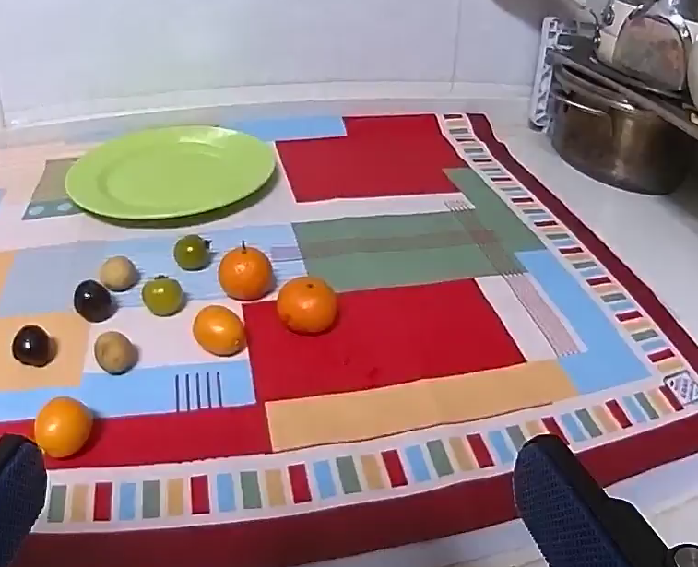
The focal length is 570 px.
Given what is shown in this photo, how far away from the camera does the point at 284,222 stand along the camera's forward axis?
1.685 ft

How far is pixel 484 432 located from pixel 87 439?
0.775 ft

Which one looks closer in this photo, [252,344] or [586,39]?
[252,344]

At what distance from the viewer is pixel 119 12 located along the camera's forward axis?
56.1cm

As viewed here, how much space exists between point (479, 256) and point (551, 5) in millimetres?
446

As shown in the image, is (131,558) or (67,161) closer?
(131,558)

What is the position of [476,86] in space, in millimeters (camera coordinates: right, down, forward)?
(180, -268, 735)

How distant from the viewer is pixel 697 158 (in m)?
0.689

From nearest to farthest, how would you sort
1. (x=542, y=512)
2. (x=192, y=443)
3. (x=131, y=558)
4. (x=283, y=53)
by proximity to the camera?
(x=542, y=512), (x=131, y=558), (x=192, y=443), (x=283, y=53)

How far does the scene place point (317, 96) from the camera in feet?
2.248

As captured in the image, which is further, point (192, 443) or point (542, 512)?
point (192, 443)

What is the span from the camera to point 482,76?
730mm

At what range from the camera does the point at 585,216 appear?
568mm

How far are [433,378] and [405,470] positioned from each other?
0.077 m

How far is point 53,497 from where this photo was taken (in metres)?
0.264

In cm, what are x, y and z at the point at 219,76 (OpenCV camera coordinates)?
(-15.3, -25.1, 64.4)

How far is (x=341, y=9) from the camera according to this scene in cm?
63.0

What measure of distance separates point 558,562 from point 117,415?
11.40 inches

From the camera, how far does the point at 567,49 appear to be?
67.4cm

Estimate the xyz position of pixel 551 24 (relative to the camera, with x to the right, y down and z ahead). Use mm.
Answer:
(278, -338, 665)

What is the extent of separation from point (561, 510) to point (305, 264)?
0.381 m

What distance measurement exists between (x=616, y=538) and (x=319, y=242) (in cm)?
42.5

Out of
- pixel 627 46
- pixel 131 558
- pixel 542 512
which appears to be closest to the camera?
pixel 542 512
